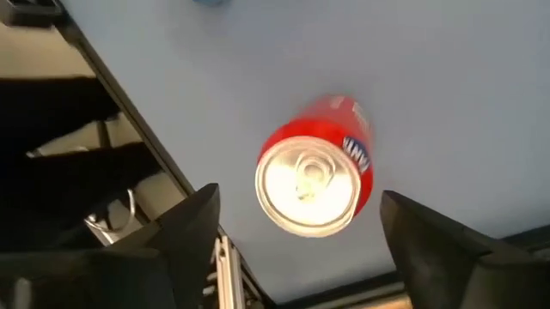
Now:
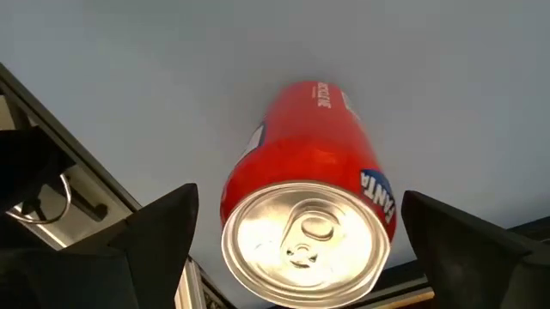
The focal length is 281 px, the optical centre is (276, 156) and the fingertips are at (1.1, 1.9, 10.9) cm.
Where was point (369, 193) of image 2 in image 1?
[348, 149]
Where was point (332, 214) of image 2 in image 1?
[323, 162]
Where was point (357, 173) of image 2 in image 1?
[341, 138]
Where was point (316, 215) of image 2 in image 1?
[313, 163]
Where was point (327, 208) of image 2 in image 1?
[321, 158]
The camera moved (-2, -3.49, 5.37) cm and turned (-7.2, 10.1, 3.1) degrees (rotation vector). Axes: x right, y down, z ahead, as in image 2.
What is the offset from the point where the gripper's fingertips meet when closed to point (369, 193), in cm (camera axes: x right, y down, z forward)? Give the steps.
In image 1: (348, 149)
Lens distortion: small
Corrected for the turn = (348, 149) rotated by (7.2, -10.1, -3.1) degrees = (296, 111)
Disparity in y = 111 - 193 = -82 px
Pixels from centre = 111 - 156 = -45 px
Depth = (focal length * move down - pixels from centre * move ahead) / disparity = (281 * (-3.49) - (-45) * 5.37) / (-82) = (-980.69 - (-241.65)) / (-82) = -739.04 / (-82) = 9.0 cm
Right of the camera = (x - centre x) * depth / focal length = (369 - 276) * 9.0 / 281 = 3.0 cm
Down from the camera = (y - centre y) * depth / focal length = (193 - 156) * 9.0 / 281 = 1.2 cm
From the fingertips = (right, down, depth) - fingertips = (3.0, 1.2, 9.0) - (1.1, 1.9, 10.9) = (1.9, -0.7, -1.9) cm
Between the fingers? maybe
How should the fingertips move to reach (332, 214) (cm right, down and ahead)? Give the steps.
In image 1: (323, 162)
Lens distortion: small
Corrected for the turn = (323, 162) rotated by (7.2, -10.1, -3.1) degrees = (272, 125)
Disparity in y = 125 - 214 = -89 px
Pixels from centre = 125 - 156 = -31 px
Depth = (focal length * move down - pixels from centre * move ahead) / disparity = (281 * (-3.49) - (-31) * 5.37) / (-89) = (-980.69 - (-166.47)) / (-89) = -814.22 / (-89) = 9.1 cm
Right of the camera = (x - centre x) * depth / focal length = (332 - 276) * 9.1 / 281 = 1.8 cm
Down from the camera = (y - centre y) * depth / focal length = (214 - 156) * 9.1 / 281 = 1.9 cm
From the fingertips = (right, down, depth) - fingertips = (1.8, 1.9, 9.1) - (1.1, 1.9, 10.9) = (0.7, 0.0, -1.8) cm
Between the fingers? yes
